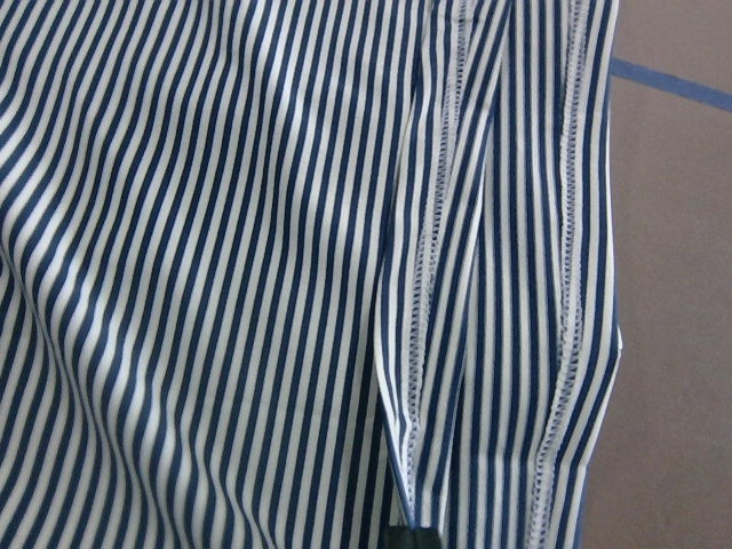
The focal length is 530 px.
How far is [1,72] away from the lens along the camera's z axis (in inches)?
8.46

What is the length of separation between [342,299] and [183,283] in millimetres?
59

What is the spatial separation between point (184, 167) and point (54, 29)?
0.281 ft

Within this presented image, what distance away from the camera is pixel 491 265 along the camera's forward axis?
20.6 cm

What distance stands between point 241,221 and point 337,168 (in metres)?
0.044

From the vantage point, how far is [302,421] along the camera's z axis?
7.35 inches

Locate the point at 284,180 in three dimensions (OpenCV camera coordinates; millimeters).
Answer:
(-33, -36, 208)

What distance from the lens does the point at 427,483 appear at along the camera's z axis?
17.8cm

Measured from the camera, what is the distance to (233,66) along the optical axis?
22.3cm

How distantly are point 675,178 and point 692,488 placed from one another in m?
0.130

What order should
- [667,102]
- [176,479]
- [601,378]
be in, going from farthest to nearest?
1. [667,102]
2. [601,378]
3. [176,479]

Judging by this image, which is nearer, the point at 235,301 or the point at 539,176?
the point at 235,301

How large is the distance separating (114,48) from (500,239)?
0.179m

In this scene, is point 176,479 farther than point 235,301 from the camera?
No

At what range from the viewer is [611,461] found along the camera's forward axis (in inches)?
7.73

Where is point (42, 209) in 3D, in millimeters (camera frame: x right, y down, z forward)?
(-122, -24, 198)

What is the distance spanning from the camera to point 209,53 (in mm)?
225

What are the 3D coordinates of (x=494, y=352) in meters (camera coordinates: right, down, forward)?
(0.047, 0.029, 0.194)

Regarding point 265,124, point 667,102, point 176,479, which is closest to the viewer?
point 176,479

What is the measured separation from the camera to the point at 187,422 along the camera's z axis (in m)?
0.183

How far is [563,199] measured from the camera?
0.712 ft

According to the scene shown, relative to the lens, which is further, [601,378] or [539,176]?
[539,176]

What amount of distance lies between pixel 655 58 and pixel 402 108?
0.436 feet
